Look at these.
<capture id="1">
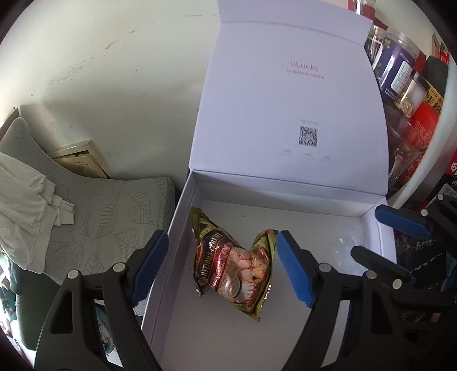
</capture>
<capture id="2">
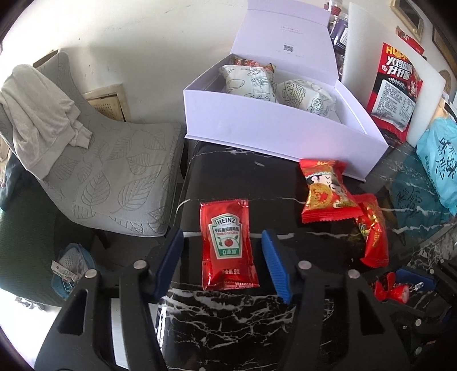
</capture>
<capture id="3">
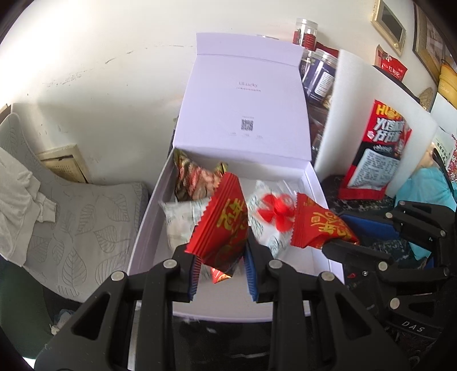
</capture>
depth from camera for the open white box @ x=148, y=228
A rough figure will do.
7 inches

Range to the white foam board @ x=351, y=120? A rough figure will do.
8 inches

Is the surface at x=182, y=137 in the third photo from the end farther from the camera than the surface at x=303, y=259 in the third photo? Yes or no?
Yes

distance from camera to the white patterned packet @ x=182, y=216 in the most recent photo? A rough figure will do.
7 inches

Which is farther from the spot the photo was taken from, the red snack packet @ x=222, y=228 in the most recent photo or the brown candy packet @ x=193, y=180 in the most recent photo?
The brown candy packet

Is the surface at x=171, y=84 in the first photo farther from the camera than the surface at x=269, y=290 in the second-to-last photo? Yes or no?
Yes

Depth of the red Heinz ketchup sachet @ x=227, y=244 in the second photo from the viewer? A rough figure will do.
4 inches

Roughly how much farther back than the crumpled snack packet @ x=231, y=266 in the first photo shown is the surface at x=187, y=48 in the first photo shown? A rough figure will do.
6 inches

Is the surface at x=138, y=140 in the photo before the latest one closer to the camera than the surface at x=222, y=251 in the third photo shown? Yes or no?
No

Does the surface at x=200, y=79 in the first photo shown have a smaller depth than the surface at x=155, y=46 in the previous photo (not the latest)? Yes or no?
Yes

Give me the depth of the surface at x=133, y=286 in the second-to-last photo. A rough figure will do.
2 inches

